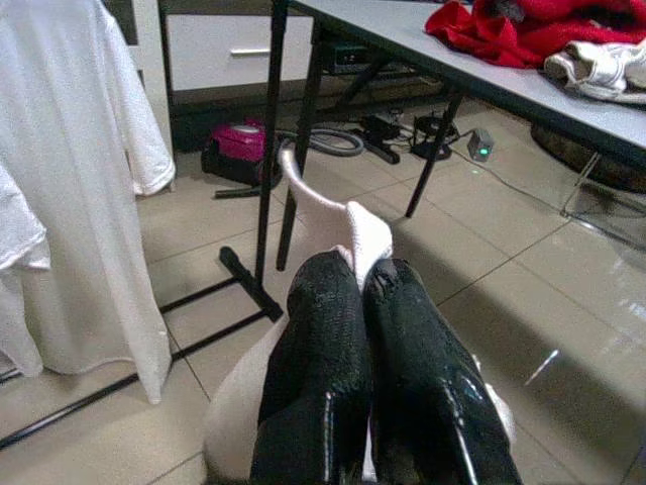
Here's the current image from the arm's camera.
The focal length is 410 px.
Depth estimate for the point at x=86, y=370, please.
0.854 m
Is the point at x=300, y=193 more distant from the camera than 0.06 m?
Yep
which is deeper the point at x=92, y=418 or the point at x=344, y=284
The point at x=92, y=418
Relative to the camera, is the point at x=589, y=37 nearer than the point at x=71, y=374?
Yep
